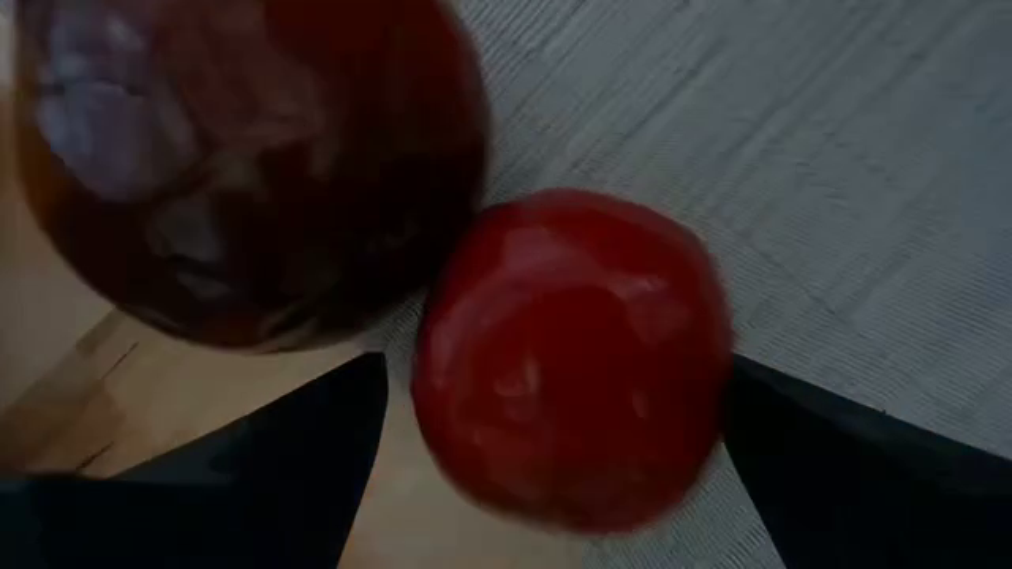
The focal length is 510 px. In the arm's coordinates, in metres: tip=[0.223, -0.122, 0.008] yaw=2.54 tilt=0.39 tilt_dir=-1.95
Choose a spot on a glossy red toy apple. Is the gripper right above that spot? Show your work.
Glossy red toy apple: at (563, 356)
Where the gripper would land: (556, 379)
Error right in the image ≈ 0.001 m
Error up in the image ≈ 0.007 m
Image right, in the arm's axes = (cos(yaw), sin(yaw)) = (cos(2.54), sin(2.54)) = (-0.824, 0.566)
Image up, in the arm's axes = (-sin(yaw), cos(yaw)) = (-0.566, -0.824)
Move = error right × image right + error up × image up = 0.001 × (-0.824, 0.566) + 0.007 × (-0.566, -0.824) = (-0.005, -0.005) m
Target = tip + move = (0.223, -0.122) + (-0.005, -0.005) = (0.218, -0.127) m
Length of the move = √((-0.005)² + (-0.005)²) = 0.007 m
Lined up (within 0.02 m)? 0.007 < 0.02, so yes
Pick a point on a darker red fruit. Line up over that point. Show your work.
Darker red fruit: at (237, 158)
Where the gripper would land: (556, 379)
Error right in the image ≈ -0.045 m
Error up in the image ≈ 0.037 m
Image right, in the arm's axes = (cos(yaw), sin(yaw)) = (cos(2.54), sin(2.54)) = (-0.824, 0.566)
Image up, in the arm's axes = (-sin(yaw), cos(yaw)) = (-0.566, -0.824)
Move = error right × image right + error up × image up = -0.045 × (-0.824, 0.566) + 0.037 × (-0.566, -0.824) = (0.016, -0.056) m
Target = tip + move = (0.223, -0.122) + (0.016, -0.056) = (0.239, -0.178) m
Length of the move = √(0.016² + (-0.056)²) = 0.058 m
Lined up already (within 0.02 m)? 0.058 ≥ 0.02, so no
